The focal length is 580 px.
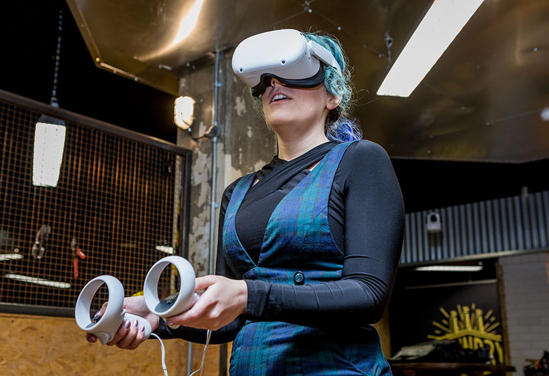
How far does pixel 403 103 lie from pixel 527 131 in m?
1.47

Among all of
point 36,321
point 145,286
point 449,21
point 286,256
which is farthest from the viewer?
point 449,21

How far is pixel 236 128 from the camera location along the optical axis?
412 centimetres

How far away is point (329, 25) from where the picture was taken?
400cm

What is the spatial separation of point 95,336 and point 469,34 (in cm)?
372

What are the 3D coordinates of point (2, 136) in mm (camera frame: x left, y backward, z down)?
(2389, -5055, -448)

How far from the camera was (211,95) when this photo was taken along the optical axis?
14.0 feet

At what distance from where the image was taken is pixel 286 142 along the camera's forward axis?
1126 mm

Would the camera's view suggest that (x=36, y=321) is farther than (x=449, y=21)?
No

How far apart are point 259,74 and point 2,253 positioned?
2694 millimetres

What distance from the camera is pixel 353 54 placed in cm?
444

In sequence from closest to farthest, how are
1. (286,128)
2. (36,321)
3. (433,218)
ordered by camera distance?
(286,128) < (36,321) < (433,218)

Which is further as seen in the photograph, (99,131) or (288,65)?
(99,131)

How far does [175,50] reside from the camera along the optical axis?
14.0 feet

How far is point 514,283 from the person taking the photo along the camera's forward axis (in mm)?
8664

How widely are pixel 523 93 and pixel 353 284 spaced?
15.3ft

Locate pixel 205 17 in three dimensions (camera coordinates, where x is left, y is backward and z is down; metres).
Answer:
(0.46, -3.80, -1.12)

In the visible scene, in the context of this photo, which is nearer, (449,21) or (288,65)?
(288,65)

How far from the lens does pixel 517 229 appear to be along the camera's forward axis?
844cm

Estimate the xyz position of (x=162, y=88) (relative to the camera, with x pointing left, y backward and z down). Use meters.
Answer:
(0.95, -4.88, -0.84)

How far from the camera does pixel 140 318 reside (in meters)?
0.93

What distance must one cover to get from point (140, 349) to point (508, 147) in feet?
14.7

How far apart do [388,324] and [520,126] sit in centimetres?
673
